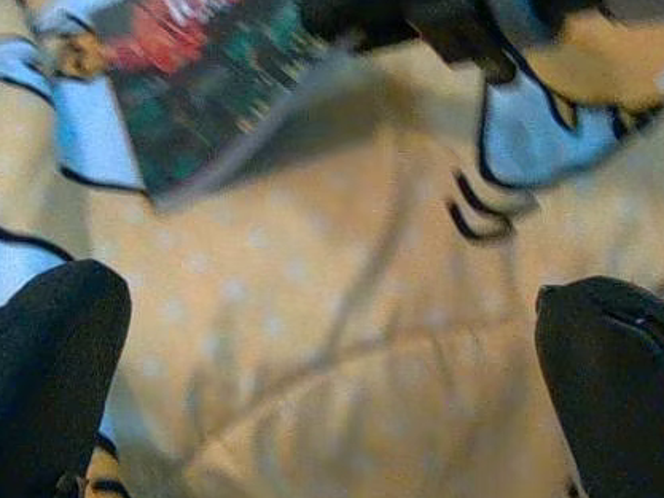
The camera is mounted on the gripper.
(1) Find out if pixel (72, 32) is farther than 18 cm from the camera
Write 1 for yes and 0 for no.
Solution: 1
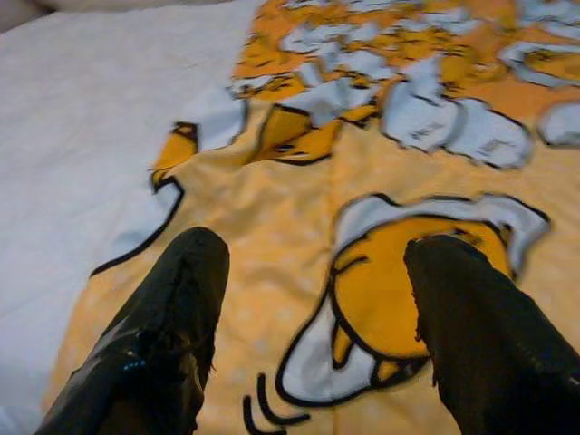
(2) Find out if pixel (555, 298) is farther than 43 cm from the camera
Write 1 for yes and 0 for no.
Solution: 0
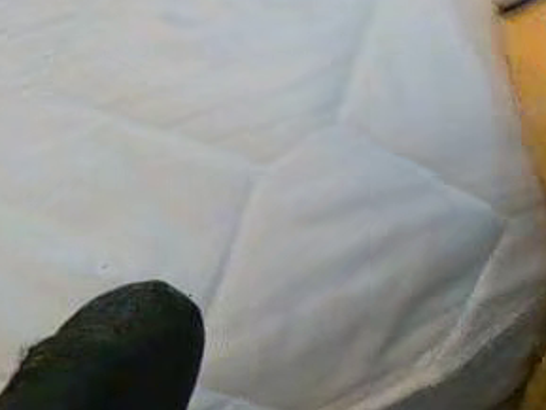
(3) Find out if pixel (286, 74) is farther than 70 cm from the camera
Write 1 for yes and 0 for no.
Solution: 0
